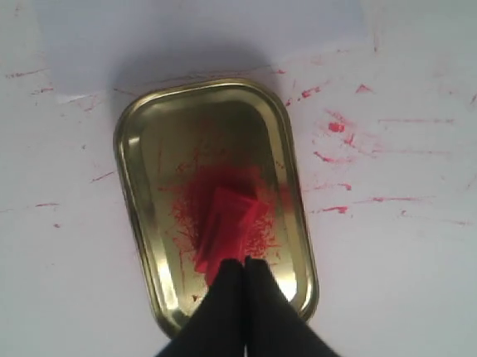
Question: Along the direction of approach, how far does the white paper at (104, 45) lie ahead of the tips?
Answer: 0.110 metres

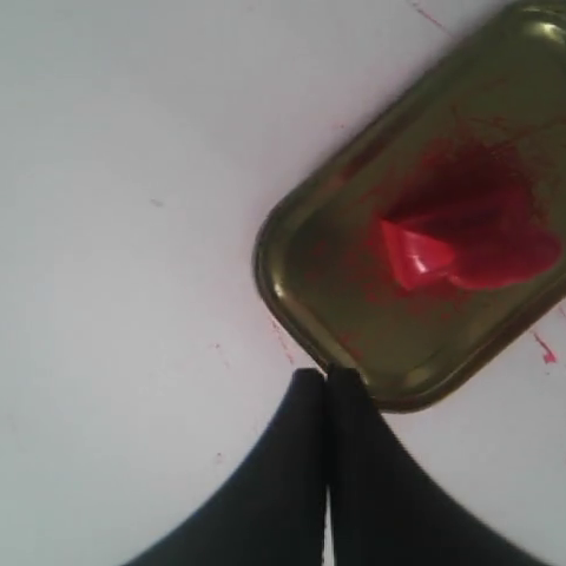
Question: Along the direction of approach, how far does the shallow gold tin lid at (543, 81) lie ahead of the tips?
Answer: 0.096 metres

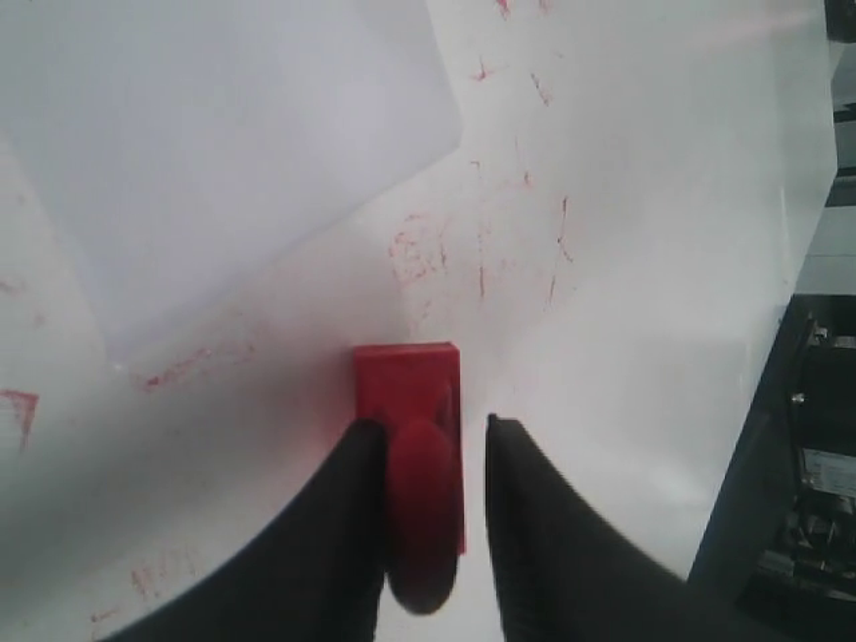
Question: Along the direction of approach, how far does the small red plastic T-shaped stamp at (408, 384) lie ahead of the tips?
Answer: 0.010 metres

